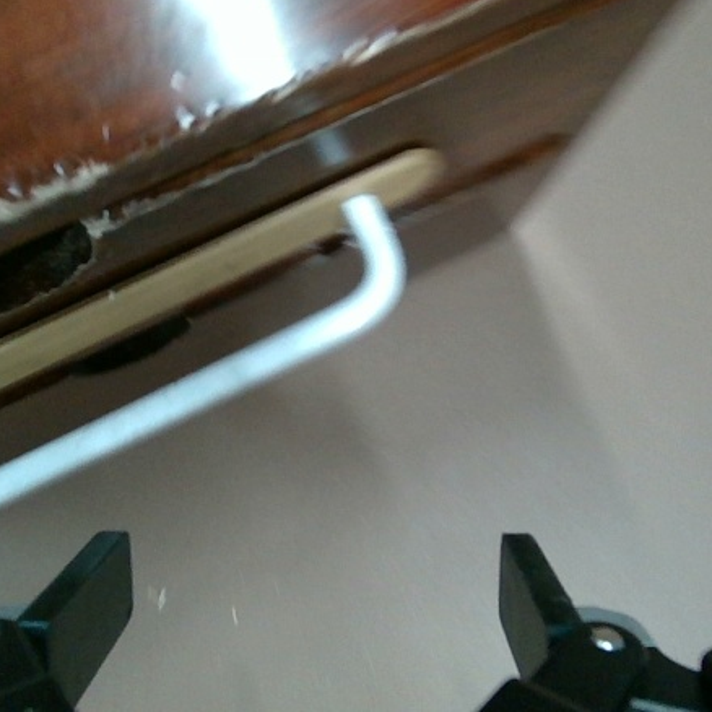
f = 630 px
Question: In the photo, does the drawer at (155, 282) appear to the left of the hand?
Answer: Yes

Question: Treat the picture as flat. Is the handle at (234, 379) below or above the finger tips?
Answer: Above

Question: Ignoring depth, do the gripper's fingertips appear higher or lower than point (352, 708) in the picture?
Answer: Higher

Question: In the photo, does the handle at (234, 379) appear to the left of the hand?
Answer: Yes

